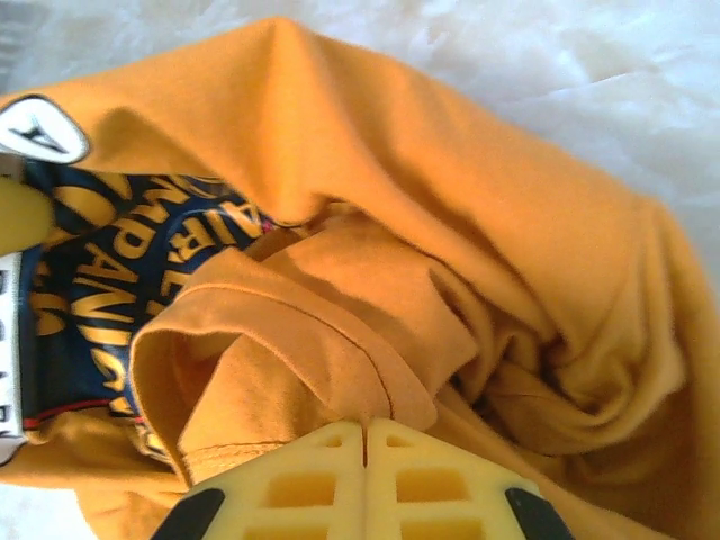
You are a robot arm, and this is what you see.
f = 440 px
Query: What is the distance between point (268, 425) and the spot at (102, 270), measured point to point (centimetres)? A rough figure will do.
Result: 10 cm
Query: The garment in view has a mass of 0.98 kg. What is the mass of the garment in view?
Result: The mass of the garment is 0.98 kg.
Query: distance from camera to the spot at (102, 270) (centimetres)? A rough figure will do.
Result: 16 cm
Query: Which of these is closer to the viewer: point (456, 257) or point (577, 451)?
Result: point (456, 257)
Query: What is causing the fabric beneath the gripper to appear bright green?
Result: The fabric is orange, not green.
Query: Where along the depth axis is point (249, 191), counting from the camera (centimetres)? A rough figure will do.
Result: 13 cm
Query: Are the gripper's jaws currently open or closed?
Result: The gripper's jaws are closed.
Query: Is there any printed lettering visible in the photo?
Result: Yes, there is.
